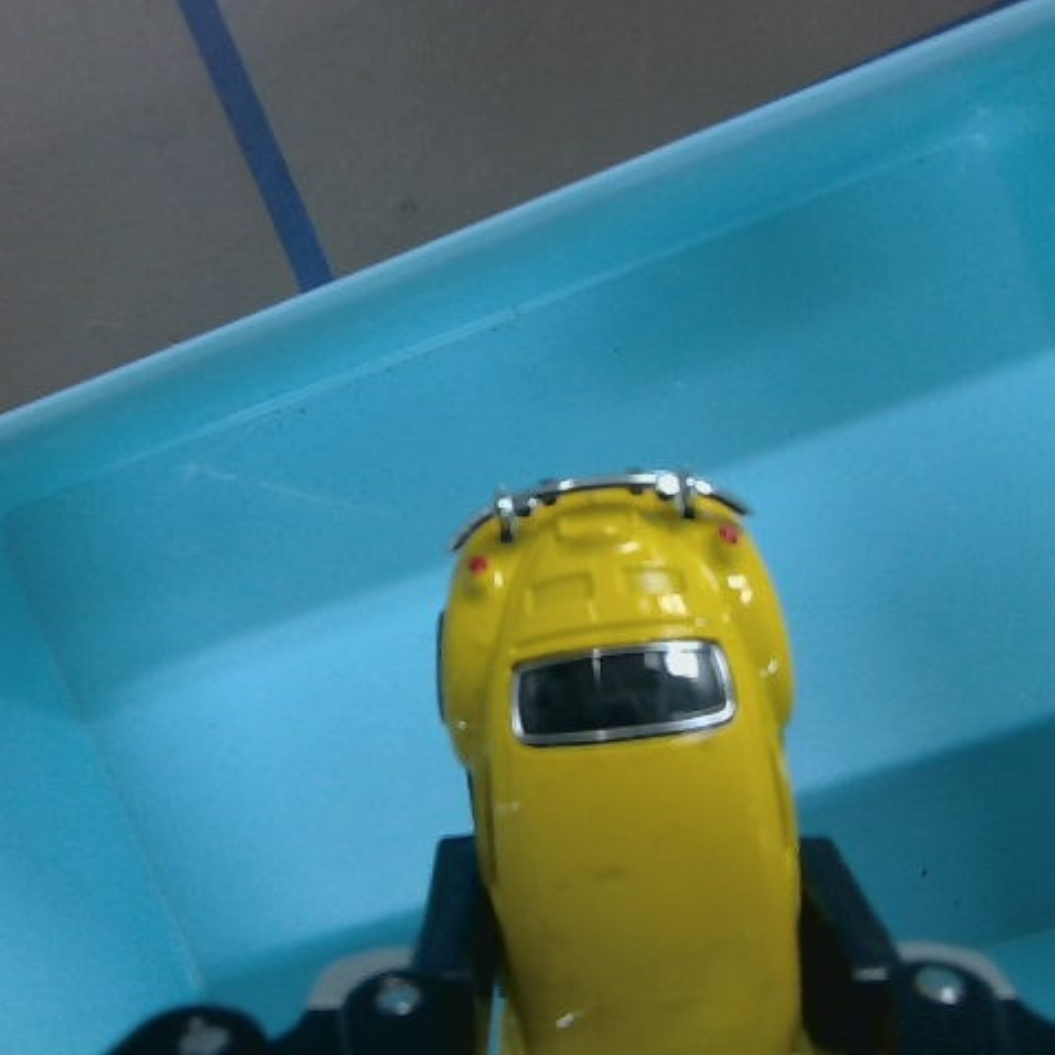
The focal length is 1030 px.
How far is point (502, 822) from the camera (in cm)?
12.4
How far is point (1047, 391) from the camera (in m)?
0.268
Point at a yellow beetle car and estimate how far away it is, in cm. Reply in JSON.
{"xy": [616, 658], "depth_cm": 12.3}
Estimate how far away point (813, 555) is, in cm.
28.1
